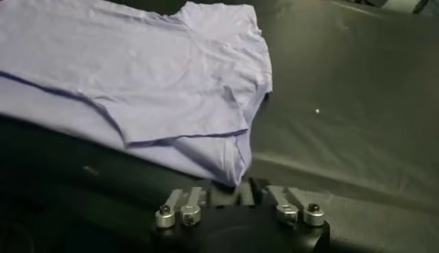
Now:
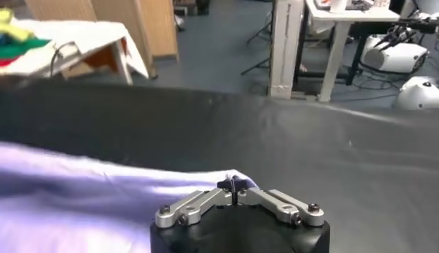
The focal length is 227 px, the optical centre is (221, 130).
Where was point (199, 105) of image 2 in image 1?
out of view
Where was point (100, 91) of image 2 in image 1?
out of view
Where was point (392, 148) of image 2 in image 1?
[377, 33]
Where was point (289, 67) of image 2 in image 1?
out of view
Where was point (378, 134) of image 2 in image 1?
[370, 24]
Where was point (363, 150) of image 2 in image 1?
[355, 33]
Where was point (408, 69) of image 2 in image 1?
[409, 10]
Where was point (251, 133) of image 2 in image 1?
[269, 13]
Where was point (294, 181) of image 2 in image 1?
[302, 45]
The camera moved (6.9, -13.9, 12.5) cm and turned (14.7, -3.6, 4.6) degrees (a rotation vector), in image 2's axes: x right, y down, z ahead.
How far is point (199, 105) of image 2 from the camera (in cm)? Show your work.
In image 1: out of view, so can't triangulate
Estimated depth ≈ 50.1 cm
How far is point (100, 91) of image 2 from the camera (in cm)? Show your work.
In image 1: out of view, so can't triangulate
Estimated depth ≈ 57.0 cm
